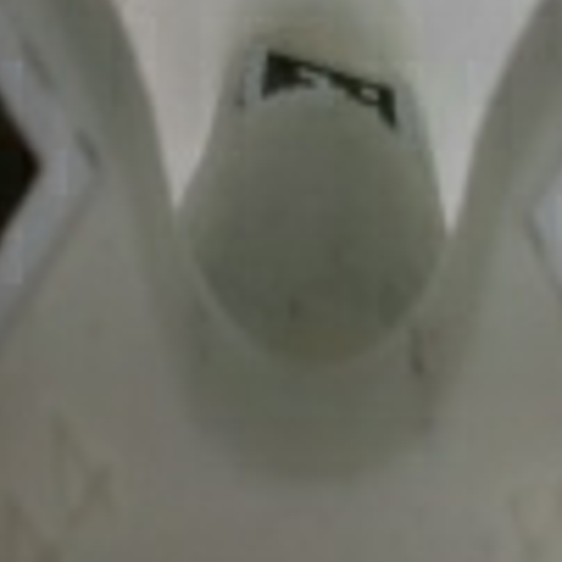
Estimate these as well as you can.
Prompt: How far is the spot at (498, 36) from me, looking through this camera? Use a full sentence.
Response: In camera coordinates, the spot at (498, 36) has a depth of 6.5 inches.

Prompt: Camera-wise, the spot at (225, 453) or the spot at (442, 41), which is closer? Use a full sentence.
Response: The spot at (225, 453) and the spot at (442, 41) differ in depth, and the closer of them is the spot at (225, 453).

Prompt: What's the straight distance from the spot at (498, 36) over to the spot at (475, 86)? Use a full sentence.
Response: The estimated distance from the spot at (475, 86) to the spot at (498, 36) is 0.3 inches.

